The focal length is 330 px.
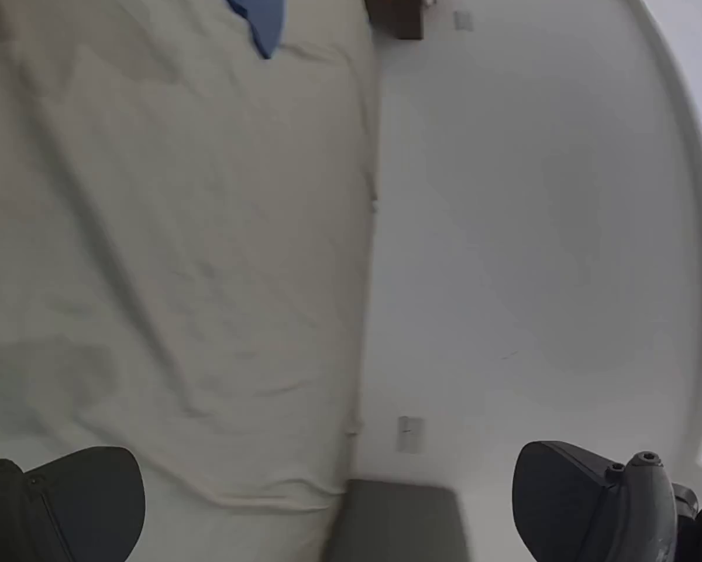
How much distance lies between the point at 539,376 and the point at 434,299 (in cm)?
58.8

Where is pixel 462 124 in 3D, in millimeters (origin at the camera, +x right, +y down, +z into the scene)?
(553, -767, 1466)

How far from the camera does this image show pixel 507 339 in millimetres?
1325

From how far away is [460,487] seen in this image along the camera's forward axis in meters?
1.280

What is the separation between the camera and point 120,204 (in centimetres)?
18.4

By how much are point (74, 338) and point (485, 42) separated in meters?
2.161

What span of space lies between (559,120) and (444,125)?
2.081ft

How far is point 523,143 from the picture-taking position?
140.3cm

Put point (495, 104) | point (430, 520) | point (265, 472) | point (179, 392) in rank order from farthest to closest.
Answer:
point (495, 104) → point (430, 520) → point (265, 472) → point (179, 392)

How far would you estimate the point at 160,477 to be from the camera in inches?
9.05

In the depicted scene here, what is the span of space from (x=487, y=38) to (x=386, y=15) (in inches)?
24.16

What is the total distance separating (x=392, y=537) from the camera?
38.86 inches

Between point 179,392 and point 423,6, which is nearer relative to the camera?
point 179,392

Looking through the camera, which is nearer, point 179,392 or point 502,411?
point 179,392

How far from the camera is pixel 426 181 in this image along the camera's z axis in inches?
57.67

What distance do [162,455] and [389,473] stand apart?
4.501 feet

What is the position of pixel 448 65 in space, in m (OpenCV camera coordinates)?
(0.542, -1.166, 1.515)

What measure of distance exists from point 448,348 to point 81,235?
1383 millimetres

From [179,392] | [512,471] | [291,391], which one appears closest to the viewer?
[179,392]

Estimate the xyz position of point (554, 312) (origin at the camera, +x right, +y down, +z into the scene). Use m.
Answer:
(0.905, 0.138, 1.297)

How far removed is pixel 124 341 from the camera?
20.0 centimetres

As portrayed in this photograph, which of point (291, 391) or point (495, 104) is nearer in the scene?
point (291, 391)

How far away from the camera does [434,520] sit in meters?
1.118
